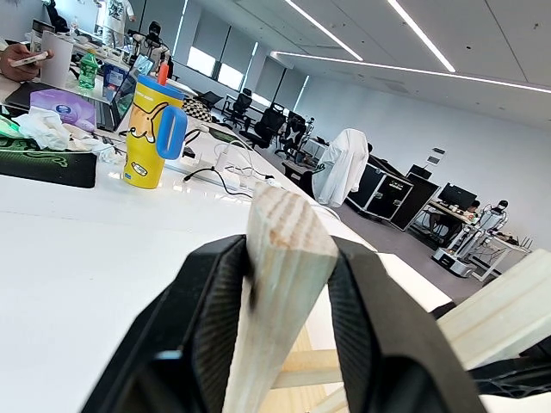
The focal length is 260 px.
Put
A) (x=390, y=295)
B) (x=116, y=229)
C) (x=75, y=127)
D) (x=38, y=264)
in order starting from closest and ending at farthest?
(x=390, y=295) → (x=38, y=264) → (x=116, y=229) → (x=75, y=127)

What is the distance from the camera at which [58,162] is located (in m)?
0.50

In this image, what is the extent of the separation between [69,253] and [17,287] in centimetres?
7.1

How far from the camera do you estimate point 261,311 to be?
0.09m

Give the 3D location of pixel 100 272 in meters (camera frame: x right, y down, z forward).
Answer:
(-0.219, 0.057, 0.316)

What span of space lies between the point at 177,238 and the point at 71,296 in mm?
183

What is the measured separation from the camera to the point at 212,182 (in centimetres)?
76.2

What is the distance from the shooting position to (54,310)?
25.4 cm

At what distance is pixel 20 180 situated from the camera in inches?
16.09

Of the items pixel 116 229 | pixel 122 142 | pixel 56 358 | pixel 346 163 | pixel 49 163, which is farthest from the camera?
pixel 346 163

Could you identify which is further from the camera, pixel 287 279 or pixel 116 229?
pixel 116 229

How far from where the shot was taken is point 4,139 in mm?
489

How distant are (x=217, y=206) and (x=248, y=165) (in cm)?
53.7

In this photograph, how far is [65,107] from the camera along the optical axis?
0.59 meters

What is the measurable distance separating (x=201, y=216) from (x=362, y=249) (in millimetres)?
511

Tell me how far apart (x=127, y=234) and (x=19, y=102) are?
0.60 meters

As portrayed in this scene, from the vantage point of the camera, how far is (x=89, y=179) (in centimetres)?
49.6

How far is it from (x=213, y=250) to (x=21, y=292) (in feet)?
0.98

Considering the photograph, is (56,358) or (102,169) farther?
(102,169)

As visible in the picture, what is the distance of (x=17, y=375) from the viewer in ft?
0.64

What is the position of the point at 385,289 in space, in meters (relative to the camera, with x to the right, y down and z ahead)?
(0.025, 0.016, 0.064)

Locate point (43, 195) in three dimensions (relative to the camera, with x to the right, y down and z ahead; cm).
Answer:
(-36.4, -4.6, 39.9)

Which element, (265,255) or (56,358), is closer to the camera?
(265,255)
